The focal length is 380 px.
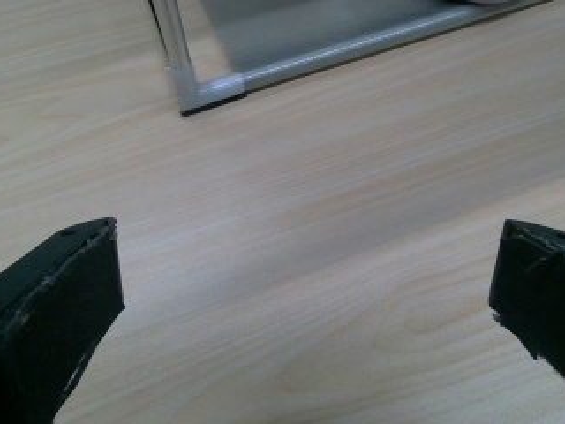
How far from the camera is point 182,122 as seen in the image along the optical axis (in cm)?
20.4

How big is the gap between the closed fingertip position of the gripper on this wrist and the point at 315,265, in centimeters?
4.7

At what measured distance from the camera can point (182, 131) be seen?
0.659 ft

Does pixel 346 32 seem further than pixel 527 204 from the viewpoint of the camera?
Yes

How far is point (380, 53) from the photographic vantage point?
224 mm

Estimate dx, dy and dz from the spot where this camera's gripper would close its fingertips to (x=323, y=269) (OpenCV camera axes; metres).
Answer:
(0.011, 0.016, 0.043)

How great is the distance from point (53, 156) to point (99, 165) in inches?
1.10

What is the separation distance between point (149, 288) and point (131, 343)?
0.022 m

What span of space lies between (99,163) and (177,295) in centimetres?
8.7

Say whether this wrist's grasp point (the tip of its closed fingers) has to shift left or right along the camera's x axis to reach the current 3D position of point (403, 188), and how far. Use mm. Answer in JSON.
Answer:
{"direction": "right", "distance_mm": 49}

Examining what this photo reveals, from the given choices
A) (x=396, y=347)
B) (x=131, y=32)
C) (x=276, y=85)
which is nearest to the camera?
(x=396, y=347)

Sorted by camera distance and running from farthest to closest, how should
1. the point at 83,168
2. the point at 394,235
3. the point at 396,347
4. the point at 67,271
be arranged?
the point at 83,168
the point at 394,235
the point at 396,347
the point at 67,271

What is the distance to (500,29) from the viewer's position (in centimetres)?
23.0

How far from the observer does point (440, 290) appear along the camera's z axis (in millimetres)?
150

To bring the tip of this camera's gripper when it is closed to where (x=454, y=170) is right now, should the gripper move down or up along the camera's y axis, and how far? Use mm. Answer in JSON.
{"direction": "up", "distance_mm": 27}

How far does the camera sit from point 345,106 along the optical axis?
8.02 inches

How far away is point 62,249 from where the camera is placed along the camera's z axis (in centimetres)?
7.6

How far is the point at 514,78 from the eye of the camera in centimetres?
20.9

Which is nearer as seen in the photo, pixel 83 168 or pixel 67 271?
pixel 67 271

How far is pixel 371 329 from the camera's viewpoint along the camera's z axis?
144mm

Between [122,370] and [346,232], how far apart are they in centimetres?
10.3

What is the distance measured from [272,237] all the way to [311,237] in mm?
17

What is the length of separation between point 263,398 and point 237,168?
4.02 inches

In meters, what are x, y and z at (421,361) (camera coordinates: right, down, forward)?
(0.049, 0.053, 0.137)

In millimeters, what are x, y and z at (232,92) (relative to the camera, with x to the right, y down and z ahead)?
(-27, -64, 205)

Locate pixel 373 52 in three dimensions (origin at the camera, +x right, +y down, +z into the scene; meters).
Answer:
(0.052, -0.092, 0.222)
